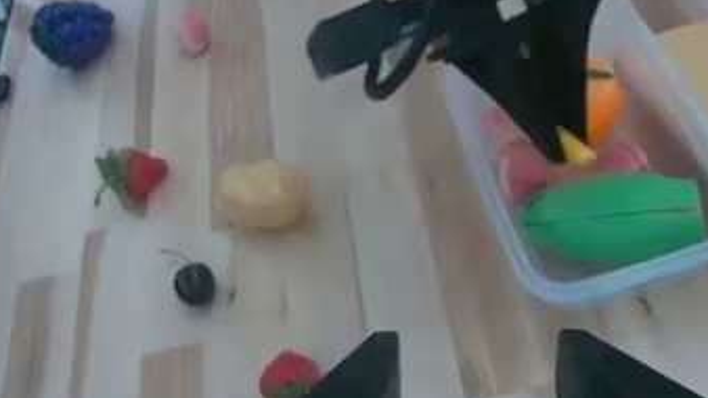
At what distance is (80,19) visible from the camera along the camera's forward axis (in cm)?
54.9

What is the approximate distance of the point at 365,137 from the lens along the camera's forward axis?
45.6 cm

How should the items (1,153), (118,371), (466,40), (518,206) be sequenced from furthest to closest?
(1,153), (118,371), (518,206), (466,40)

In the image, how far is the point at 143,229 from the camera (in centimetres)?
45.8

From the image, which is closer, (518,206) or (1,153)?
(518,206)

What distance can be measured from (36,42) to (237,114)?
0.178m

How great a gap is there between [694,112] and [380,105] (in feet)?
0.673

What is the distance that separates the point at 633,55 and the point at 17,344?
40.8cm

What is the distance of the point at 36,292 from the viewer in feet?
1.474

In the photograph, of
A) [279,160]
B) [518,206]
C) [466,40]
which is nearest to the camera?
[466,40]

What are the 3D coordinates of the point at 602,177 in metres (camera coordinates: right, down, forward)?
(0.129, -0.011, 0.343)

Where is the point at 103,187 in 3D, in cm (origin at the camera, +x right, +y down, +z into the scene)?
(-17.0, -0.7, 48.5)

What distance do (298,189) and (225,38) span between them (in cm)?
19.7

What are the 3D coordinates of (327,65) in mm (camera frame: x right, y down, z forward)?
(-9, -52, 272)

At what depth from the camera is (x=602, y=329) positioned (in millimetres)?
339

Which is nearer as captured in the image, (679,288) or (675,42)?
(679,288)

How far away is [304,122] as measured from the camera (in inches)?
18.81

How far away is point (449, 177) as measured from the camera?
42.0cm

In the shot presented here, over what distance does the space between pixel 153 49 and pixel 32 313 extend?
23.2 centimetres

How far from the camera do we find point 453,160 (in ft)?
1.400

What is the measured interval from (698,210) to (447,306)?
138 millimetres

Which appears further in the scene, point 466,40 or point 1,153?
point 1,153

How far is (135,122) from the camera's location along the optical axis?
1.707 feet
